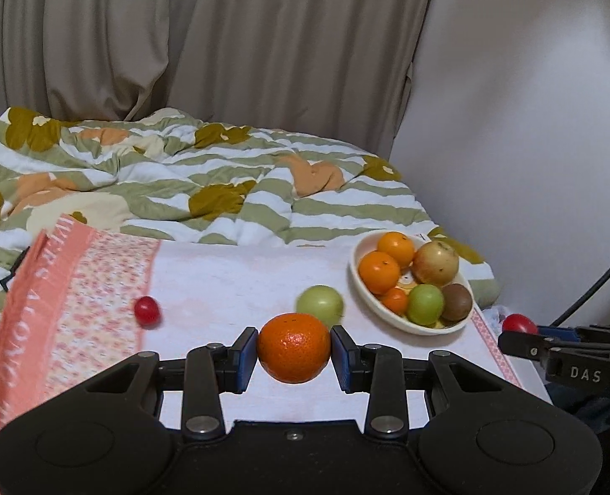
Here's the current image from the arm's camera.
(1) Relative to the camera, is the spot at pixel (199, 181) nearer than the spot at pixel (475, 258)?
(1) Yes
(2) No
Solution: 2
(2) I want to know how far the spot at pixel (536, 242) is from the camera.
(1) 3.2in
(2) 14.1in
(3) 6.8in
(4) 29.4in
Solution: 4
(3) Let me check the distance from the spot at pixel (276, 341) to the spot at pixel (199, 181).
(1) 18.8in
(2) 58.8in
(3) 104.0in
(4) 33.2in
Solution: 4
(4) Give me the depth of the spot at pixel (503, 129).
(1) 110.8in
(2) 203.1in
(3) 32.9in
(4) 60.4in
Solution: 3
(5) Measure how far the spot at pixel (559, 301) and the spot at pixel (562, 270) are from each other.
(1) 7.4in
(2) 3.5in
Solution: 2
(6) Less than 40in between the lens and the spot at pixel (562, 270)?
(1) No
(2) Yes
Solution: 2
